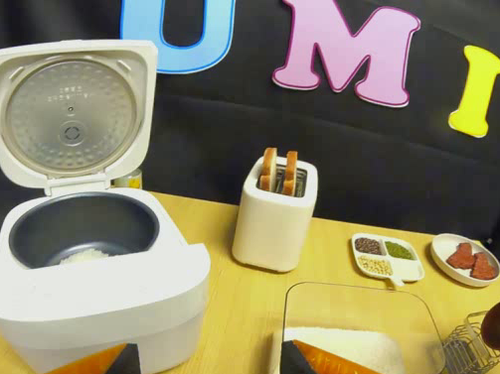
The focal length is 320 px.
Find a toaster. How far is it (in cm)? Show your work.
Location: (274, 223)
Endpoints: (239, 205), (310, 220)
Apparent size = √((310 - 239)² + (220 - 205)²) = 73 px
True size ≈ 11.5 cm
Distance = focal length × true size / apparent size = 320 × 11.5 / 73 = 50.4 cm
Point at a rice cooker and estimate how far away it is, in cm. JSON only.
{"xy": [94, 298], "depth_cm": 22.9}
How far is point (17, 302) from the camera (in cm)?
21.5
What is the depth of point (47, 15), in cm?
61.0
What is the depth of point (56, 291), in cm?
22.8
